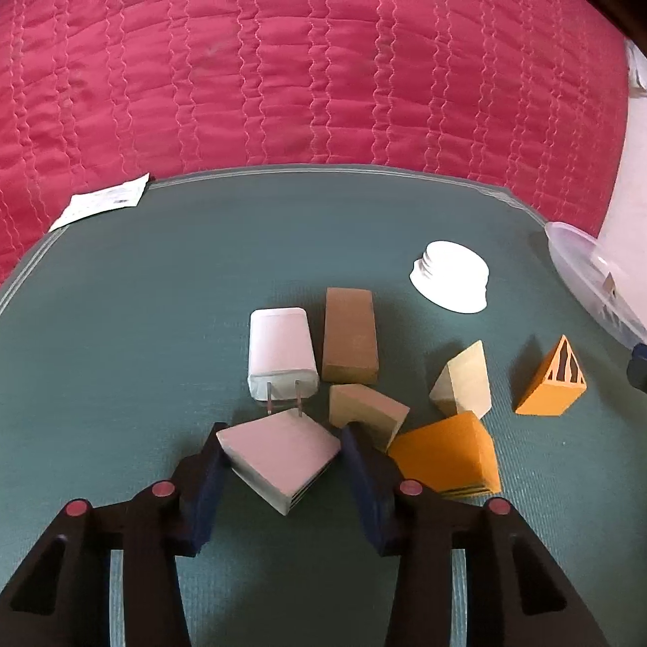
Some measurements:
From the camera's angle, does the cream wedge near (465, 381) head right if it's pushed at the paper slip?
no
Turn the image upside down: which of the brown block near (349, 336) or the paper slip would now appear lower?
the paper slip
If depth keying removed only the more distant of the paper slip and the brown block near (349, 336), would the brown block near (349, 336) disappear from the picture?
no
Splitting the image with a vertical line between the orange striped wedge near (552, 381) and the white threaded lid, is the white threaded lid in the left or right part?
left
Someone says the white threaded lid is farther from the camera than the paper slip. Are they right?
no
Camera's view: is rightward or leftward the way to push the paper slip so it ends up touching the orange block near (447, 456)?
rightward
